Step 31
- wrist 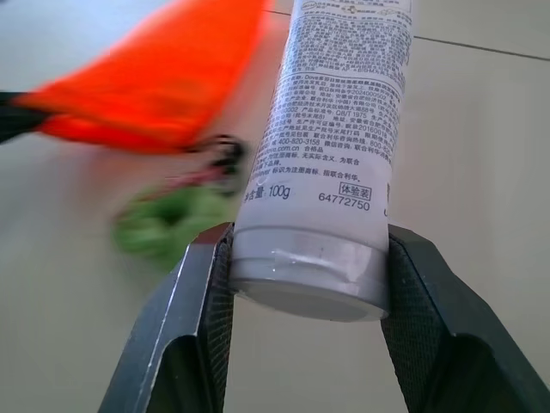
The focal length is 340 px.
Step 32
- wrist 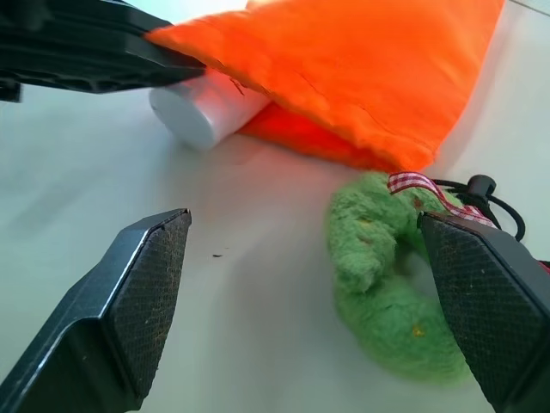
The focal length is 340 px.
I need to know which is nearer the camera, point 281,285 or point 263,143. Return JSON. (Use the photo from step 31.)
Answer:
{"value": "point 281,285"}
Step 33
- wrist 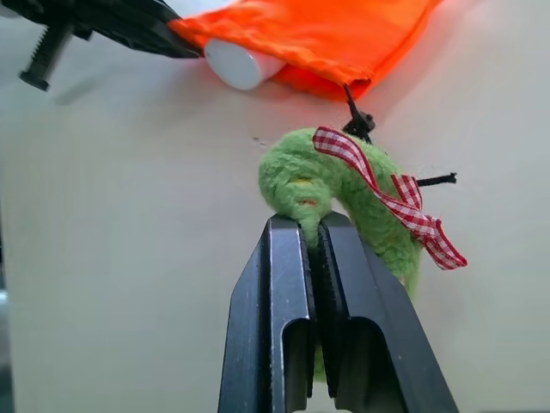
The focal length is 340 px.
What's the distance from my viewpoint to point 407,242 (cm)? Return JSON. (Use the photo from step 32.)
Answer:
{"value_cm": 12.2}
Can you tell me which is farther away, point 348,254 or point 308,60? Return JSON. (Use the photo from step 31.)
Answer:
{"value": "point 308,60"}
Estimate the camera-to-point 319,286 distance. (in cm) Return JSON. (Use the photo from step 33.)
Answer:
{"value_cm": 7.4}
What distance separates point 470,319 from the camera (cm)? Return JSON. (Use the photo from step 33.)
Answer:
{"value_cm": 12.4}
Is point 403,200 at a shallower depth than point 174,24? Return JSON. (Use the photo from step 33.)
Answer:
{"value": true}
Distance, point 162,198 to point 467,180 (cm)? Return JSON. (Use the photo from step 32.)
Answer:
{"value_cm": 12.9}
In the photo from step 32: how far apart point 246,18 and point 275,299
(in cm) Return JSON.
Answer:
{"value_cm": 10.1}
